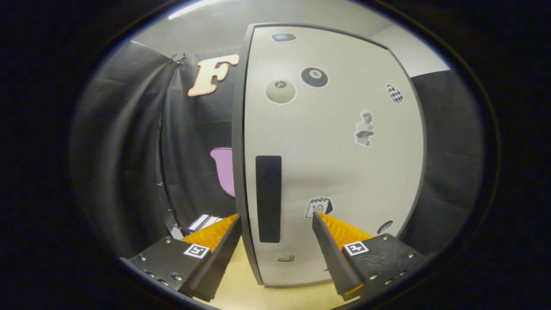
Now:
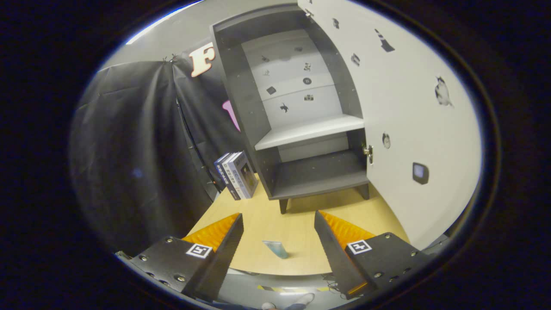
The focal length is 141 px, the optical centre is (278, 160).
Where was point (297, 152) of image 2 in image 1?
hidden
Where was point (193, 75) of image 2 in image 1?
[190, 93]
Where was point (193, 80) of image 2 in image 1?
[188, 101]
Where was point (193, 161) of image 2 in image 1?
[160, 201]
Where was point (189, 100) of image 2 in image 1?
[174, 125]
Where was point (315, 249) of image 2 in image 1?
out of view
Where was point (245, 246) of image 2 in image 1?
out of view
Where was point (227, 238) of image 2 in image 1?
on the gripper
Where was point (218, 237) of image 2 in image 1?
on the gripper
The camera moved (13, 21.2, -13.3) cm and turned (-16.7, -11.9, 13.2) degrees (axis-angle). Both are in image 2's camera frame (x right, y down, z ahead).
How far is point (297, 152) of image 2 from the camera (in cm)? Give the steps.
In image 1: hidden, so can't triangulate
Depth by eye ≈ 70.2 cm
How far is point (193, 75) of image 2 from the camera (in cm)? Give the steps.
In image 1: (190, 93)
Lens distortion: too large to triangulate
Depth by eye ≈ 69.0 cm
